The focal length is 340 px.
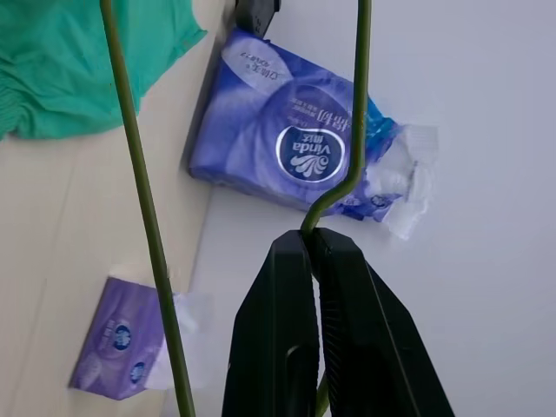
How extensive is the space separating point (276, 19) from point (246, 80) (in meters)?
0.258

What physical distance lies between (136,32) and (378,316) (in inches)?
13.44

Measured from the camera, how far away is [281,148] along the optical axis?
55.2 cm

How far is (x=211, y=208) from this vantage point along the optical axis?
669 millimetres

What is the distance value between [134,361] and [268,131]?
1.201 feet

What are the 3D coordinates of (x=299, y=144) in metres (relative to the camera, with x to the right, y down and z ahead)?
(0.040, -0.105, 0.566)

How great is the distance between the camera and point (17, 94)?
207 mm

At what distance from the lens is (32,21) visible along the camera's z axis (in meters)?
0.206

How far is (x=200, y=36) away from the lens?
45.0 centimetres

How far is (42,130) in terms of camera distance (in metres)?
0.233

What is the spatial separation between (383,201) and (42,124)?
1.808ft

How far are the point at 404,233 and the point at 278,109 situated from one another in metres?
0.326

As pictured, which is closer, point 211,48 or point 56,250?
point 56,250

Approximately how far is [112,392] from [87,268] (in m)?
0.132

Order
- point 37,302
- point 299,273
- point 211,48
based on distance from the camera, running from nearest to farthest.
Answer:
point 299,273 < point 37,302 < point 211,48

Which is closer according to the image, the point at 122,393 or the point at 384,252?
the point at 122,393

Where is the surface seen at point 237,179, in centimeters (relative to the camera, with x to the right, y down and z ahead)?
(-5.7, -4.4, 52.5)

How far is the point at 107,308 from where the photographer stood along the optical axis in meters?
0.374

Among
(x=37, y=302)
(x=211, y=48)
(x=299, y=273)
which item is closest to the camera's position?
(x=299, y=273)

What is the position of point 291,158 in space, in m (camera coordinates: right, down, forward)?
(0.027, -0.081, 0.560)

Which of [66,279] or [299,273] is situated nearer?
[299,273]

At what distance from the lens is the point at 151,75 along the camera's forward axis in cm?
36.2

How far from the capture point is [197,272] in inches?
26.12
